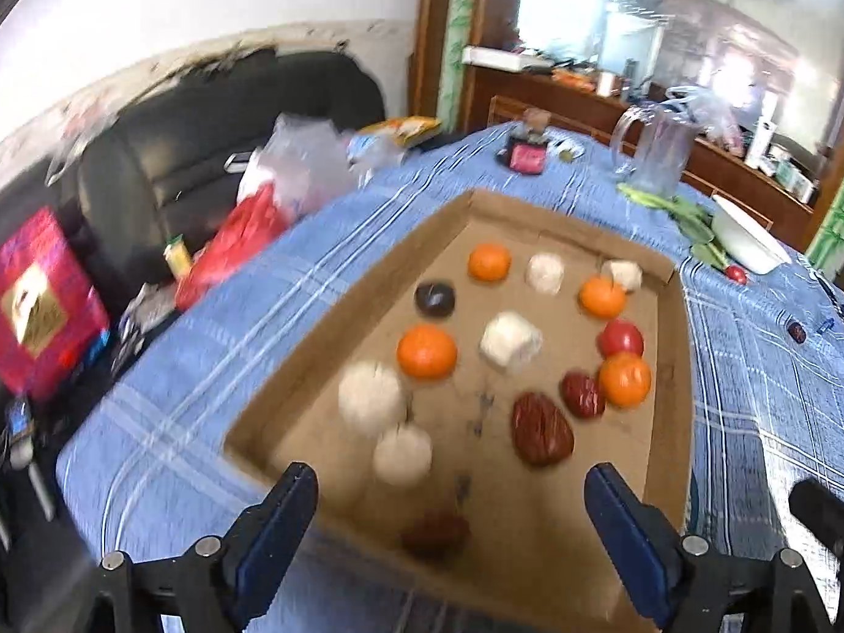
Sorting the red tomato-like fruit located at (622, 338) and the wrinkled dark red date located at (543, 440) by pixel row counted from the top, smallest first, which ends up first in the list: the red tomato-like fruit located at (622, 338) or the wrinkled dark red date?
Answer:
The red tomato-like fruit
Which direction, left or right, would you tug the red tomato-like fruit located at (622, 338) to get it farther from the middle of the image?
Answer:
Right
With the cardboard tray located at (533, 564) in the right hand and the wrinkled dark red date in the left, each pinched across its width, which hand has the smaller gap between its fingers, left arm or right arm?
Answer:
Left arm
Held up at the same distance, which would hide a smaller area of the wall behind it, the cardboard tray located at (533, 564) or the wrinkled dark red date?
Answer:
The wrinkled dark red date
